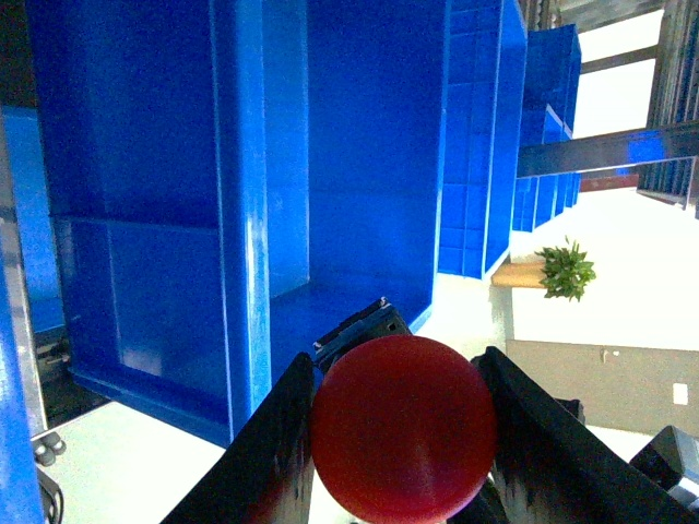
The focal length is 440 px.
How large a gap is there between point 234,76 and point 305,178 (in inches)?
14.43

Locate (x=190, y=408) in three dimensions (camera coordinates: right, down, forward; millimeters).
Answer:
(-85, 76, 234)

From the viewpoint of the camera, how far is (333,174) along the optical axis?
0.53 m

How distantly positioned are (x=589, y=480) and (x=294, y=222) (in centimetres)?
48.5

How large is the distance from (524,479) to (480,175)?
23.64 inches

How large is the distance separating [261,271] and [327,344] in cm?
7.0

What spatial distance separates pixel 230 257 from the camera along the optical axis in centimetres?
19.3

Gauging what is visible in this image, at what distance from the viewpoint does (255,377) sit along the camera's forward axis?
8.11 inches

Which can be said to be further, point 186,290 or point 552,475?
point 186,290

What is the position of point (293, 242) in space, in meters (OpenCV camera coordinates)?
(-0.068, -0.031, 0.532)

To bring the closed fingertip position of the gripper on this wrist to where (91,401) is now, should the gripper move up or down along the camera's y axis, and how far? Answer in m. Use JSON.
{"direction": "down", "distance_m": 0.074}

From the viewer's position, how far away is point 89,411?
31.4 cm

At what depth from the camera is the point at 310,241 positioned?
0.56 meters

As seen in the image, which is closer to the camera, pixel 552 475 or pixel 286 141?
pixel 552 475

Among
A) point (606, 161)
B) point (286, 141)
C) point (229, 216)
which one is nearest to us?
point (229, 216)

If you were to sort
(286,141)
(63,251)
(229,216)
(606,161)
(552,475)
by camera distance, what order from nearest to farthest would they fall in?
(552,475) → (229,216) → (63,251) → (286,141) → (606,161)

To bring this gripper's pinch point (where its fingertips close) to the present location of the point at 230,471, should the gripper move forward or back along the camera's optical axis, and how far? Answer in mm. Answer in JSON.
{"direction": "back", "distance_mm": 37}

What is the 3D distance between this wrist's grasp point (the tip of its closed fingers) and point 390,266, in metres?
0.43

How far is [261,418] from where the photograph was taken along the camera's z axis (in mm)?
74

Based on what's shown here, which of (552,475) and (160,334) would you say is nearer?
(552,475)

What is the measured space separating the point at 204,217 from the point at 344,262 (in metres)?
0.35

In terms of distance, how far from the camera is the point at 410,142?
0.49 meters

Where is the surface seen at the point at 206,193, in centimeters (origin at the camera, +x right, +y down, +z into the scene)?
(-6.3, -3.3, 19.5)

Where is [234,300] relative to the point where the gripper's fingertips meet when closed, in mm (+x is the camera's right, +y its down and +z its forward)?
(-61, -7, 96)

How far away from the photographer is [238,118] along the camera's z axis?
179 millimetres

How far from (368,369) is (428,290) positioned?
43.8 cm

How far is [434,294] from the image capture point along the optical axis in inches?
20.25
